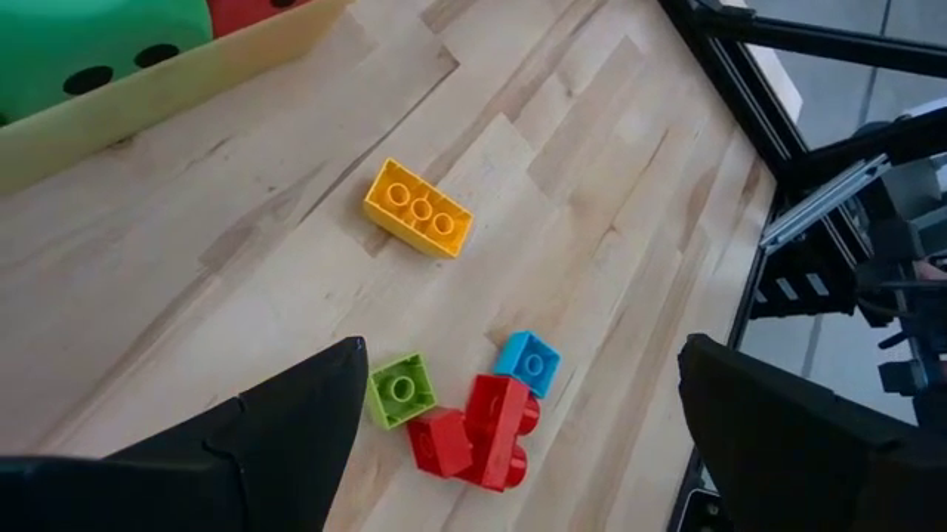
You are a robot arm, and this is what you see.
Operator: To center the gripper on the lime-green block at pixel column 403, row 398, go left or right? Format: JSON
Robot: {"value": "left"}
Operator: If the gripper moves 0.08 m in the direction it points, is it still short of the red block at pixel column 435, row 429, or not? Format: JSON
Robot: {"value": true}
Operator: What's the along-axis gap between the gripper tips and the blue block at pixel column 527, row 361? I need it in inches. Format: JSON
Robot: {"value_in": 7}
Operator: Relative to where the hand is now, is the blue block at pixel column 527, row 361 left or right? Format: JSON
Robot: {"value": "right"}
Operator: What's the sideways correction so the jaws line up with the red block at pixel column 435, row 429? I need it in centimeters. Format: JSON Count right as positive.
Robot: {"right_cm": -3}
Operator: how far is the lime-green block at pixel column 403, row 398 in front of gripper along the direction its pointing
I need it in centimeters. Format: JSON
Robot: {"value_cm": 12}
